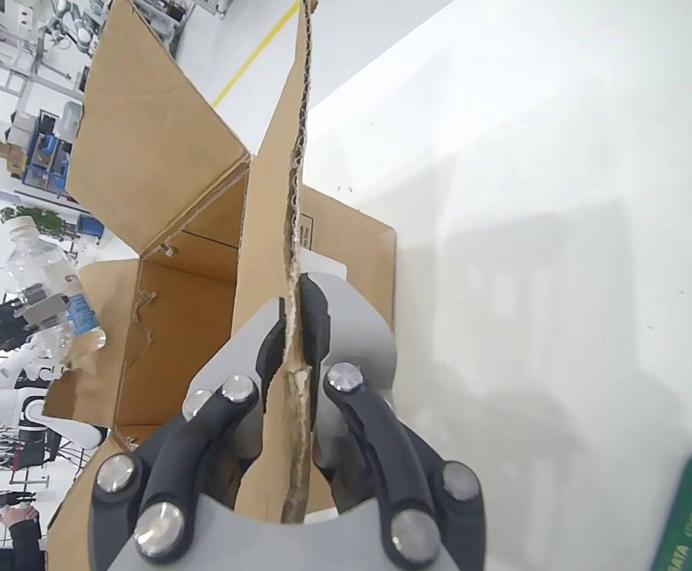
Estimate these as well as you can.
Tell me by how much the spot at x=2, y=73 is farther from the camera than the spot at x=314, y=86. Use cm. about 227.6 cm
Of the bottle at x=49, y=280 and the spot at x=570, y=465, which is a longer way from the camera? the bottle at x=49, y=280
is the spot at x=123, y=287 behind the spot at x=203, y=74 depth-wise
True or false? false
